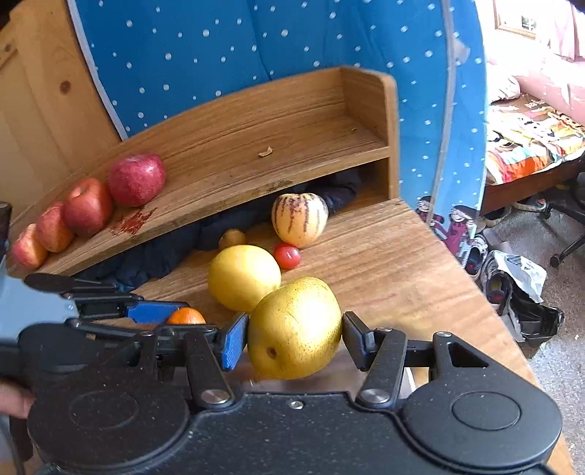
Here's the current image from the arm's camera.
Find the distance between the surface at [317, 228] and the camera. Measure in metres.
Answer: Roughly 0.249m.
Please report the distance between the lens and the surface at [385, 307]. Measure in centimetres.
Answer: Roughly 20.6cm from the viewpoint.
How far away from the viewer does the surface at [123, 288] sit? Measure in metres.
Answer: Estimated at 0.280m.
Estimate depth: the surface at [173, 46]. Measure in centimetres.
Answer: Somewhere near 21.1cm.
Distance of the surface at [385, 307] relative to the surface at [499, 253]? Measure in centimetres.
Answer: About 101.7cm, straight-line.
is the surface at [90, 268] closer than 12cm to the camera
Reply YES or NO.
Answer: NO
